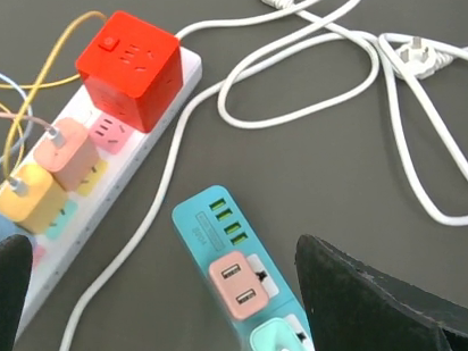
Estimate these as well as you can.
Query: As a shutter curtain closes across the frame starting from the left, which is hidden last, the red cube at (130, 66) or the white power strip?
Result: The red cube
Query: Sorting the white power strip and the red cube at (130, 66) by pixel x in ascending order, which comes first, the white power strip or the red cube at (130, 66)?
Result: The white power strip
